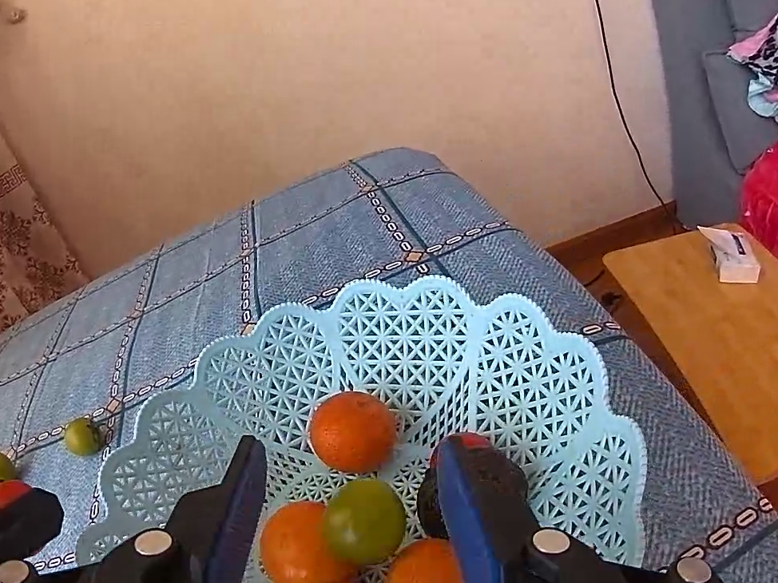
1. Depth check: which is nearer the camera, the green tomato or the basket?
The green tomato.
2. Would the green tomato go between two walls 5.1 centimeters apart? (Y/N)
Y.
